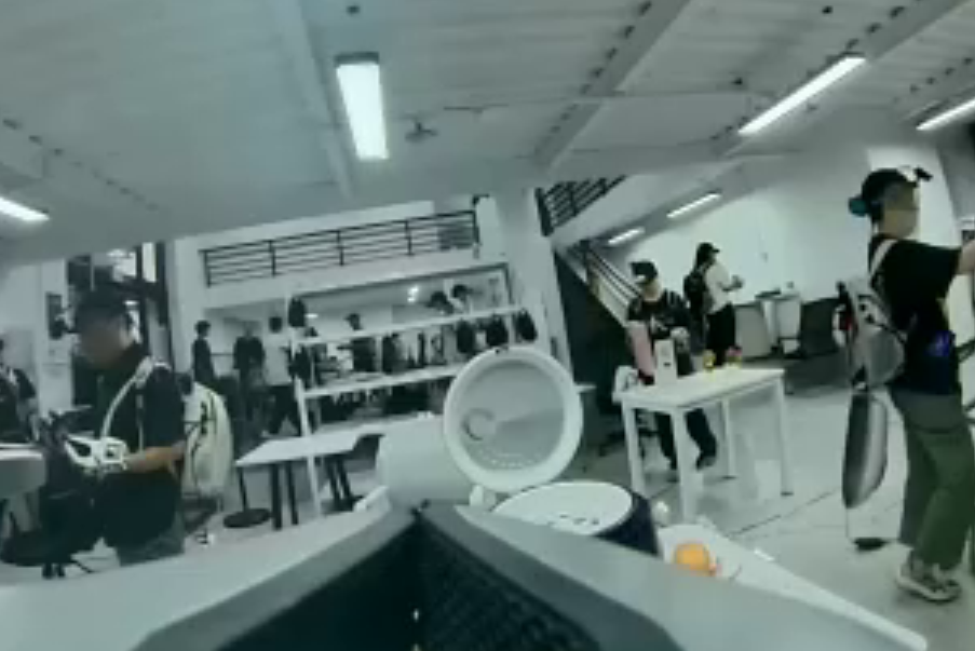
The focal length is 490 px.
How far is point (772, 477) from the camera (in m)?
2.66
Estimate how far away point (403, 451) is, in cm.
245.6
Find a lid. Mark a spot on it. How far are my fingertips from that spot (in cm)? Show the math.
Where the fingertips would meet: pixel (398, 500), depth ≈ 10.7 cm
Lid: pixel (513, 409), depth ≈ 88.1 cm
Forward = object depth - fingertip depth = 88.1 - 10.7 = 77.4 cm
Right of the fingertips ≈ 16.4 cm
Down from the fingertips ≈ 20.5 cm
Distance = √(forward² + right² + down²) = √(77.4² + 16.4² + 20.5²) = 81.7 cm
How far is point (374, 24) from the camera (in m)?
2.36
